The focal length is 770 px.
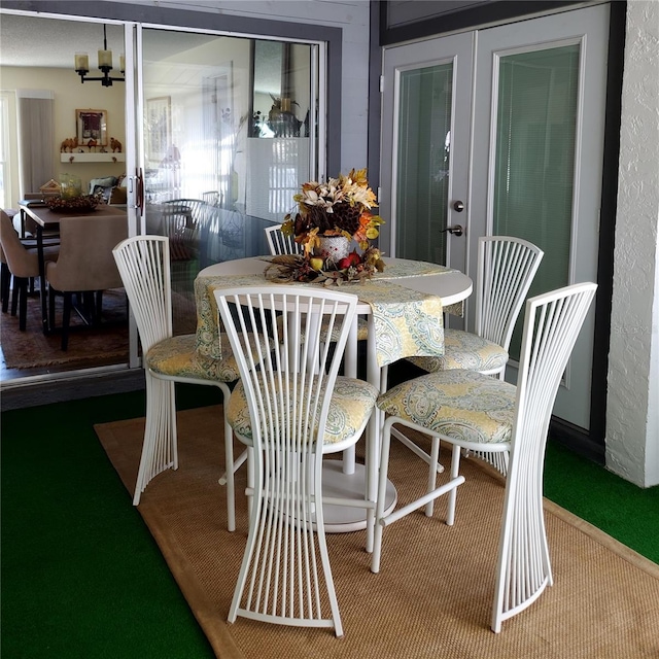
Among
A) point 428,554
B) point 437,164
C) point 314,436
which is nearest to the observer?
point 314,436

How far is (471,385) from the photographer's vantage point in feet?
8.00

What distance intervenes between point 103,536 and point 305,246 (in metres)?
1.27

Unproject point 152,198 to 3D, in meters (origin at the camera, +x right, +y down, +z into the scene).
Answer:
(-0.97, -0.72, 4.24)

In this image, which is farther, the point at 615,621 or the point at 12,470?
the point at 12,470

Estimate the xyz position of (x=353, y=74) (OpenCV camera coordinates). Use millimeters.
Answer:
(145, -1531, 4629)

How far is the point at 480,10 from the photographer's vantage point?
3836 millimetres

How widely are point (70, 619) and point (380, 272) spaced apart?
1588 mm

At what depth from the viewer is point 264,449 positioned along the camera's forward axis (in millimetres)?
2316

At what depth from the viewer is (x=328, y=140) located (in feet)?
15.2

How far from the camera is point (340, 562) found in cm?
259

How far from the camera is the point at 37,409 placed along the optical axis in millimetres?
4098

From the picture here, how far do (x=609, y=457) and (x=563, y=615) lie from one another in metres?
1.21

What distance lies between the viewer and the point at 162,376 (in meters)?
2.90

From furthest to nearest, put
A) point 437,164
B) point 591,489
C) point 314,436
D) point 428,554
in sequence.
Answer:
point 437,164 > point 591,489 > point 428,554 > point 314,436

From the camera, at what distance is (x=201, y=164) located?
4348 mm

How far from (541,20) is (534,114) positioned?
0.42 meters

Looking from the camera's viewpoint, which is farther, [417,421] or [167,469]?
[167,469]

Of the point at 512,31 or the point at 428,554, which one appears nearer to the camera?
the point at 428,554

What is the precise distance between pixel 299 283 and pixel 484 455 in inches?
49.8

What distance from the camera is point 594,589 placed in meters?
2.43

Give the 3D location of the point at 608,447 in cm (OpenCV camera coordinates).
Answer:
(121, 51, 334)

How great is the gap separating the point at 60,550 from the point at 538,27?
2.99m
